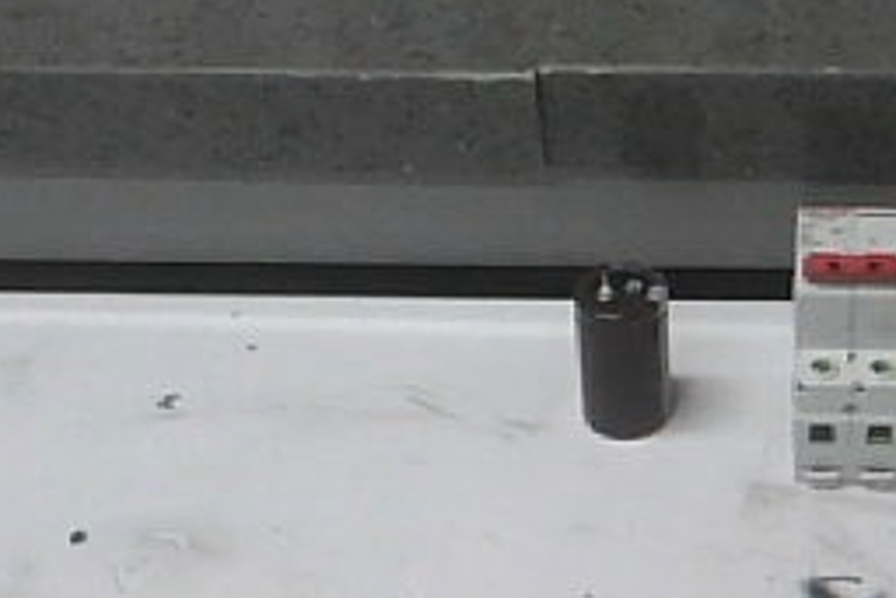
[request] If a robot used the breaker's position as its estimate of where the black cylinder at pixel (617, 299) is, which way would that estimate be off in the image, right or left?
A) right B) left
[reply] A
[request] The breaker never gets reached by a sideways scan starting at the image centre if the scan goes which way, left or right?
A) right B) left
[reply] B
